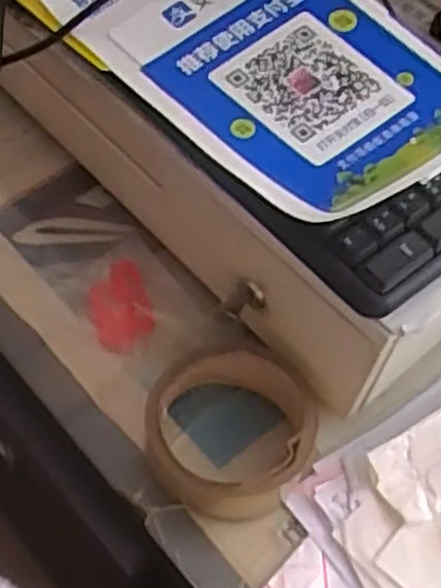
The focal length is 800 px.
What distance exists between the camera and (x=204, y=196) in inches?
17.66

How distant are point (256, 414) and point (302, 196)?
14.9 cm

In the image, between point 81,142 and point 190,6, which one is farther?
point 81,142

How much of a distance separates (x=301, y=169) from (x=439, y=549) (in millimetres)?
214

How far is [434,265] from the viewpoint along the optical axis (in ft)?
1.286

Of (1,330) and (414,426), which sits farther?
(1,330)

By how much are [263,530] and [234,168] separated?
198 millimetres

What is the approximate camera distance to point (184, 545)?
0.437m

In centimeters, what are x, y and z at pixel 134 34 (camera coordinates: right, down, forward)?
(-4.9, -14.7, 45.2)

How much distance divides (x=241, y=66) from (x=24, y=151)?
20.2 centimetres

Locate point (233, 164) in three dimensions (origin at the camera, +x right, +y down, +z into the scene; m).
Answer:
(0.007, -0.065, 0.405)

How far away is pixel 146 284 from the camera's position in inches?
20.19

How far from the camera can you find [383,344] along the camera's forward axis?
397mm

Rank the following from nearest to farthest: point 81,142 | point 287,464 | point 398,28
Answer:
point 287,464 < point 398,28 < point 81,142

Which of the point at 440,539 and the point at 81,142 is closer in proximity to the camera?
the point at 440,539

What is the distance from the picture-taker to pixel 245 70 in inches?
17.22

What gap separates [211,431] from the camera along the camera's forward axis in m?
0.475

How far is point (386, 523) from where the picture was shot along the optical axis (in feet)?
1.449

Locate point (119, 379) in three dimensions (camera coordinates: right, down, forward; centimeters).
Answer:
(-6.1, 5.2, 48.3)

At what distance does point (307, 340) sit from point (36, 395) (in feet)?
0.541

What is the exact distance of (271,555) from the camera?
43.7cm

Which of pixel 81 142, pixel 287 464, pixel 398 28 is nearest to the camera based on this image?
pixel 287 464

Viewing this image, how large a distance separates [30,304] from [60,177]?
100 millimetres
